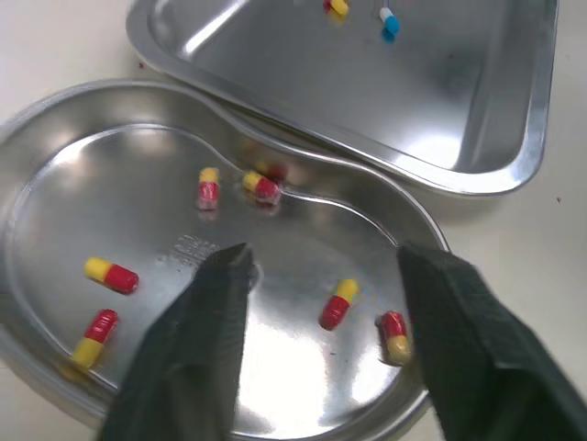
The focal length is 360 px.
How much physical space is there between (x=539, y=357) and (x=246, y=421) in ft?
0.28

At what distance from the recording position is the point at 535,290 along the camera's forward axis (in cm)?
14.5

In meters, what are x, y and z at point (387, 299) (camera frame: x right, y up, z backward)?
(0.035, -0.029, -0.136)

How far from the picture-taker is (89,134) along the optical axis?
5.90 inches

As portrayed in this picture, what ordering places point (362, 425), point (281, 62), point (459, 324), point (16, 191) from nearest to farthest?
1. point (459, 324)
2. point (362, 425)
3. point (16, 191)
4. point (281, 62)

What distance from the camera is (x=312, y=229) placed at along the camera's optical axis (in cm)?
14.9

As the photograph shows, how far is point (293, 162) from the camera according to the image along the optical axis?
5.90 inches

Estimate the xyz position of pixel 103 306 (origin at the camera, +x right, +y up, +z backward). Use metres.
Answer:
(-0.066, -0.029, -0.123)

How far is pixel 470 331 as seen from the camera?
0.07 meters

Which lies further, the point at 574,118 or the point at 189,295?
the point at 574,118

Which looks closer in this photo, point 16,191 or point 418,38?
point 16,191

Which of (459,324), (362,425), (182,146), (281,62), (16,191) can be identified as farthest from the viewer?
(281,62)

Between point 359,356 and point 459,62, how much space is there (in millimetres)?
193

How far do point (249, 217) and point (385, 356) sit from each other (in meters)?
0.07

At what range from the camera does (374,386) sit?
121 mm

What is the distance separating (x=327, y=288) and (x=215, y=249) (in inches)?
1.79

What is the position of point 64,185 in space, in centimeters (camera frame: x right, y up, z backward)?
(-9.2, 1.5, -14.2)

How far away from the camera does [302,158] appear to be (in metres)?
0.15

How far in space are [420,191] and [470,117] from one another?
81 millimetres

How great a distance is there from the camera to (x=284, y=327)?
129 mm

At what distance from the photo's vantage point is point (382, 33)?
228 mm

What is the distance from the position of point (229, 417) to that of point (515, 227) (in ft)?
0.47
